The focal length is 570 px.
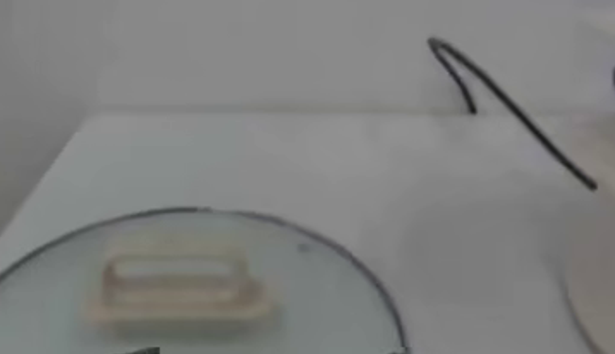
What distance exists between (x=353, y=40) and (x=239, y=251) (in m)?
0.379

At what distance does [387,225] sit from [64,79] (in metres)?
0.397

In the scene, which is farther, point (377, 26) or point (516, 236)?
point (377, 26)

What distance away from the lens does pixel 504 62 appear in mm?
665

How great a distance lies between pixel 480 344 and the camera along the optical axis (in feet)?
1.141

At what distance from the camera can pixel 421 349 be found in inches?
13.37

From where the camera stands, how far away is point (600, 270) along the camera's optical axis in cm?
34.2

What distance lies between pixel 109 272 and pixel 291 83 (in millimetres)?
385

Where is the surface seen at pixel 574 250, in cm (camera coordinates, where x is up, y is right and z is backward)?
(-4.9, 17.2, -38.5)

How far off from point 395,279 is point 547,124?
14.89 inches

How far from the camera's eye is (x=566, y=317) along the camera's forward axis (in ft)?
1.228

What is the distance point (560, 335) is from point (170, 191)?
0.316m

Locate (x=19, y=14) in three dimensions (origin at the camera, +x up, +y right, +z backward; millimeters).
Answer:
(171, -303, -578)

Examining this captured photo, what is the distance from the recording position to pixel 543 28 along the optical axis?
0.651 metres

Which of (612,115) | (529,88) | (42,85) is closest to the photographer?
(612,115)

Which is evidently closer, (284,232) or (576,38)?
(284,232)

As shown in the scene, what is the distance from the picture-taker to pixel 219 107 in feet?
2.132

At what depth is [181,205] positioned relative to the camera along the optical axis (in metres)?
0.468

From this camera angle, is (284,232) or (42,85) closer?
(284,232)

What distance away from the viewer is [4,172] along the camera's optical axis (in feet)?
2.155

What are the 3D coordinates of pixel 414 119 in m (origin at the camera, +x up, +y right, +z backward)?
(0.063, 0.118, -0.661)

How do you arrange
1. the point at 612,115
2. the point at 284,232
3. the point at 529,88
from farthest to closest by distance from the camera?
the point at 529,88 → the point at 284,232 → the point at 612,115
